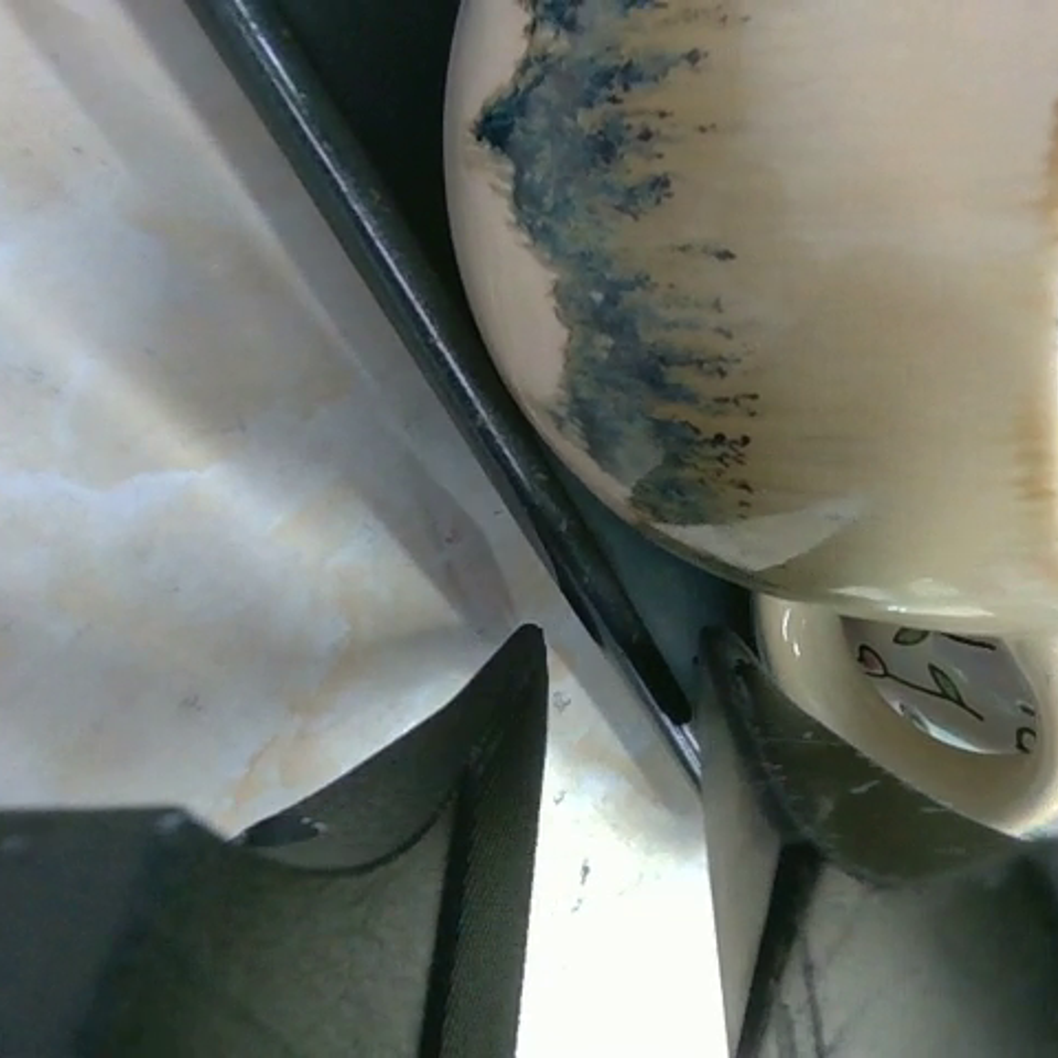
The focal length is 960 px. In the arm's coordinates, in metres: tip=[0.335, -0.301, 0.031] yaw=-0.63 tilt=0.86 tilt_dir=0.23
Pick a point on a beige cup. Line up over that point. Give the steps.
Beige cup: pixel (940, 265)
Where the gripper would land: (622, 652)
Error right in the image ≈ -0.029 m, after correcting for the viewing angle (in raw pixels, the point is right of the landing spot)
Error up in the image ≈ 0.058 m
Image right, in the arm's axes = (cos(yaw), sin(yaw)) = (cos(-0.63), sin(-0.63)) = (0.808, -0.589)
Image up, in the arm's axes = (-sin(yaw), cos(yaw)) = (0.589, 0.808)
Move = error right × image right + error up × image up = -0.029 × (0.808, -0.589) + 0.058 × (0.589, 0.808) = (0.011, 0.064) m
Target = tip + move = (0.335, -0.301) + (0.011, 0.064) = (0.346, -0.237) m
Length of the move = √(0.011² + 0.064²) = 0.065 m
Already lined up (within 0.02 m)? 0.065 ≥ 0.02, so no
